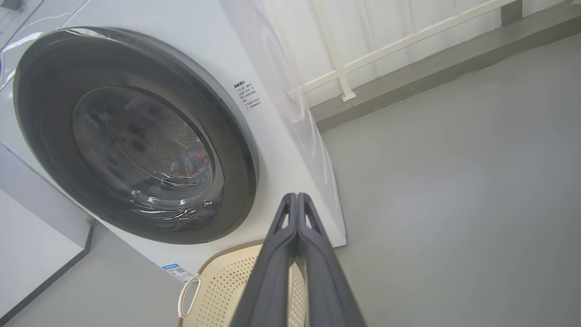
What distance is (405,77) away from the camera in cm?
113.6

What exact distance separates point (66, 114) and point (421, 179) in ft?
2.955

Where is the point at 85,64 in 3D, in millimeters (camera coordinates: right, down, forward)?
(-317, -182, 334)

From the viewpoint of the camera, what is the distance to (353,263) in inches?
23.12

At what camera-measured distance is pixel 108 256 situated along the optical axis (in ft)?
4.219

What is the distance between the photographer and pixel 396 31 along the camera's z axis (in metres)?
1.100

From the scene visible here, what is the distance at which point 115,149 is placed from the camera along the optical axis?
527 mm

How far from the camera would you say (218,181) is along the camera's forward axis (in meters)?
0.477

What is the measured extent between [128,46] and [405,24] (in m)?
1.264

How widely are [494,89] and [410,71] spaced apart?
0.422 metres

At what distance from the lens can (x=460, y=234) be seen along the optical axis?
0.520m

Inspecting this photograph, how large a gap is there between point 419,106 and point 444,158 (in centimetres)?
42.1

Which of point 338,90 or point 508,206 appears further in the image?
point 338,90

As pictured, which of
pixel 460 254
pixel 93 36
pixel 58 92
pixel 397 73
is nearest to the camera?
pixel 93 36

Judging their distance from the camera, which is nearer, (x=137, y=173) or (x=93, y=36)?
(x=93, y=36)

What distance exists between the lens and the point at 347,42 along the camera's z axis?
1.148 metres

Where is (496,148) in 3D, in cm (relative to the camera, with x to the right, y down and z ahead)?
(62.8, -9.9, 65.2)

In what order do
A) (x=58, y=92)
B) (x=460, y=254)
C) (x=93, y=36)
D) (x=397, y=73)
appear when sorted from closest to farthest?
1. (x=93, y=36)
2. (x=58, y=92)
3. (x=460, y=254)
4. (x=397, y=73)

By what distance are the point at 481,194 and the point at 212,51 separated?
2.312 ft

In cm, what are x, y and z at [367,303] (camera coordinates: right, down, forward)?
(17.8, 27.6, 49.7)

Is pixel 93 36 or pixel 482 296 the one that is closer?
pixel 93 36

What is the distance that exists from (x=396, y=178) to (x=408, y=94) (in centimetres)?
60.9

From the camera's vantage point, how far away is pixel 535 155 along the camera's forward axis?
57.6 centimetres
